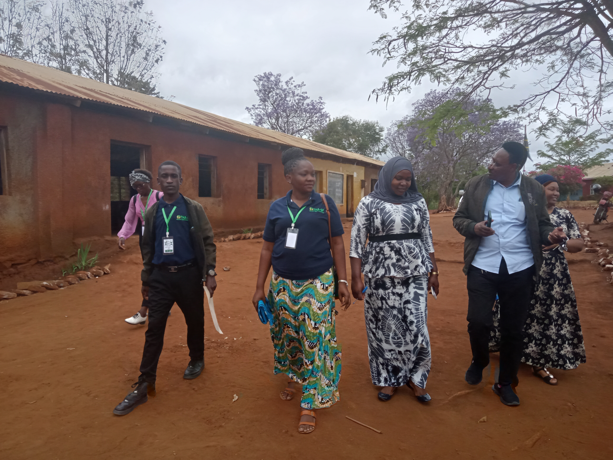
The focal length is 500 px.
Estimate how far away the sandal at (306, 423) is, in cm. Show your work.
Edge pixels: (306, 409), (306, 433)
True size across the line of sight: about 14.2 cm
Size in pixels = 433 - 409 = 24 px
Distance = focal length * true size / size in pixels = 500 * 14.2 / 24 = 295.8 cm
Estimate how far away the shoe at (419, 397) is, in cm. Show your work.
Edge pixels: (406, 383), (430, 400)
True size across the line of sight: about 20.7 cm
Size in pixels = sqrt((430 - 406)^2 + (400 - 383)^2) = 29 px
Distance = focal length * true size / size in pixels = 500 * 20.7 / 29 = 356.9 cm
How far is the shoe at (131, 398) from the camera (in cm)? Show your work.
Edge pixels: (113, 412), (155, 384)
True size across the line of sight: about 32.8 cm
Size in pixels = sqrt((155 - 113)^2 + (412 - 384)^2) = 50 px
Distance = focal length * true size / size in pixels = 500 * 32.8 / 50 = 328.0 cm
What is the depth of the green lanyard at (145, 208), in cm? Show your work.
Edge pixels: (151, 189), (142, 222)
True size across the line of sight: about 35.2 cm
Size in pixels = sqrt((151 - 142)^2 + (222 - 189)^2) = 34 px
Distance = focal length * true size / size in pixels = 500 * 35.2 / 34 = 517.6 cm
